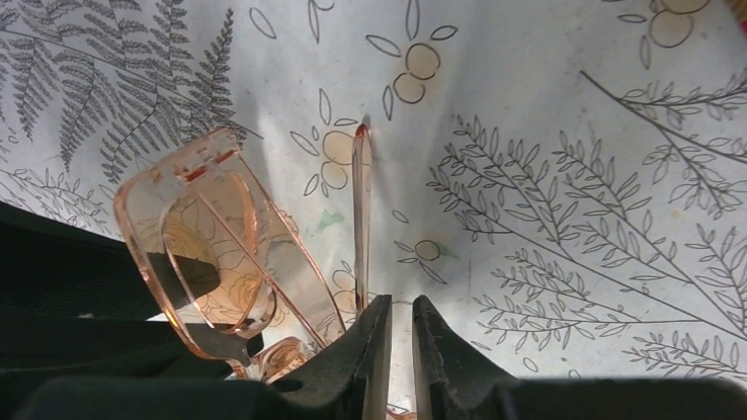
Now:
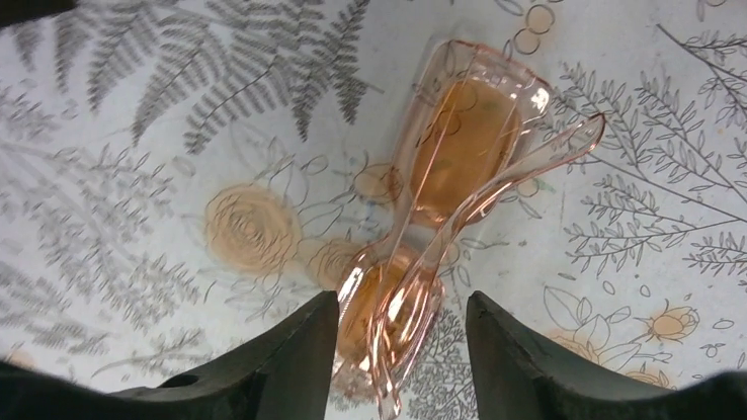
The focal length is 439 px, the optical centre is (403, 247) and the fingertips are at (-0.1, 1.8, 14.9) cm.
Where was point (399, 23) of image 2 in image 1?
[266, 64]
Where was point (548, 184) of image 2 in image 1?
[450, 250]
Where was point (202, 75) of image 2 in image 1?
[102, 111]
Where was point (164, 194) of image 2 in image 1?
[100, 215]
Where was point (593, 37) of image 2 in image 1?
[493, 85]
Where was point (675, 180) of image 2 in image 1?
[611, 265]
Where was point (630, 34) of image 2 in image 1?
[542, 83]
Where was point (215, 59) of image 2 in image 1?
[108, 96]
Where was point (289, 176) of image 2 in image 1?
[197, 212]
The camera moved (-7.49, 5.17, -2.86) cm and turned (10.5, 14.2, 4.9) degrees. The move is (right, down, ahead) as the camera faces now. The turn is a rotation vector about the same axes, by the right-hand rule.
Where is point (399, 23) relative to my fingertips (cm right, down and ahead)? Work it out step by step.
Same point in image 1: (266, 64)
Lens distortion: small
Corrected for the turn = (266, 64) rotated by (-10.5, -14.2, -4.9) degrees = (133, 155)
Parallax in x = 133 − 399 = -266 px
Pixels from centre = 133 − 403 = -270 px
Depth = (focal length × move right − pixels from centre × move ahead) ÷ parallax = (439 × (-7.49) − (-270) × (-2.86)) ÷ (-266) = (-3288.11 − 772.2) ÷ (-266) = -4060.31 ÷ (-266) = 15.3 cm
Right of the camera = (x − centre x) × depth ÷ focal length = (399 − 403) × 15.3 ÷ 439 = -0.1 cm
Down from the camera = (y − centre y) × depth ÷ focal length = (23 − 247) × 15.3 ÷ 439 = -7.8 cm
From the fingertips = (right, down, depth) − fingertips = (-0.1, -7.8, 15.3) − (-0.1, 1.8, 14.9) = (0.0, -9.6, 0.4) cm
Would the fingertips close on that exact spot? no
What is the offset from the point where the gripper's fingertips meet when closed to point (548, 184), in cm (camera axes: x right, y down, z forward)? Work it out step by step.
Same point in image 1: (450, 250)
Lens distortion: small
Corrected for the turn = (450, 250) rotated by (-10.5, -14.2, -4.9) degrees = (344, 333)
Parallax in x = 344 − 548 = -204 px
Pixels from centre = 344 − 403 = -59 px
Depth = (focal length × move right − pixels from centre × move ahead) ÷ parallax = (439 × (-7.49) − (-59) × (-2.86)) ÷ (-204) = (-3288.11 − 168.74) ÷ (-204) = -3456.85 ÷ (-204) = 16.9 cm
Right of the camera = (x − centre x) × depth ÷ focal length = (548 − 403) × 16.9 ÷ 439 = 5.6 cm
Down from the camera = (y − centre y) × depth ÷ focal length = (184 − 247) × 16.9 ÷ 439 = -2.4 cm
From the fingertips = (right, down, depth) − fingertips = (5.6, -2.4, 16.9) − (-0.1, 1.8, 14.9) = (5.7, -4.2, 2.0) cm
Would the fingertips close on that exact spot? no
